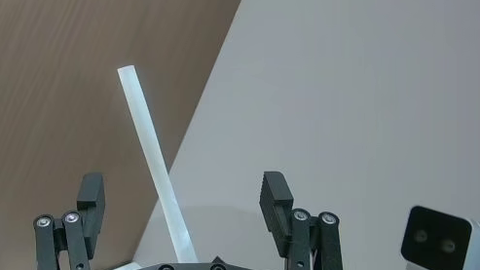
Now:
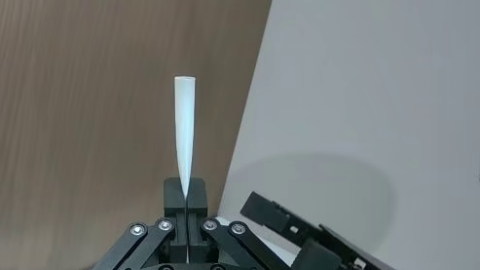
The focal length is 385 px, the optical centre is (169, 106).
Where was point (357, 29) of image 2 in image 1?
[293, 97]
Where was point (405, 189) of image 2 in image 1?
hidden
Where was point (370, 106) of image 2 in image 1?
[295, 171]
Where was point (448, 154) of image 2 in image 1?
[358, 226]
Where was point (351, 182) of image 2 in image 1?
[269, 242]
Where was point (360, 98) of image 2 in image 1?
[288, 162]
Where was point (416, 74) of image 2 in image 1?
[339, 147]
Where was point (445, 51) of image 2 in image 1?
[365, 130]
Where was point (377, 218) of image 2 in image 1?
out of view
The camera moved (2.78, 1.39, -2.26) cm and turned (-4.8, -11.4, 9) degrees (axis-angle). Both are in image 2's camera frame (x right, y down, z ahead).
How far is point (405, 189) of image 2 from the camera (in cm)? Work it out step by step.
In image 1: hidden, so can't triangulate
Estimated depth ≈ 69.6 cm
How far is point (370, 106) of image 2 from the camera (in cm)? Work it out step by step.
In image 1: (295, 171)
Lens distortion: small
With the camera's turn undone = (295, 171) rotated by (4.8, 11.4, -9) degrees = (392, 114)
Shift in x = 392 − 370 = 22 px
Pixels from centre = 392 − 169 = 223 px
Depth = (focal length × move right − pixels from centre × move ahead) ÷ shift = (385 × 2.78 − 223 × (-2.26)) ÷ 22 = (1070.3 − (-503.98)) ÷ 22 = 1574.28 ÷ 22 = 71.6 cm
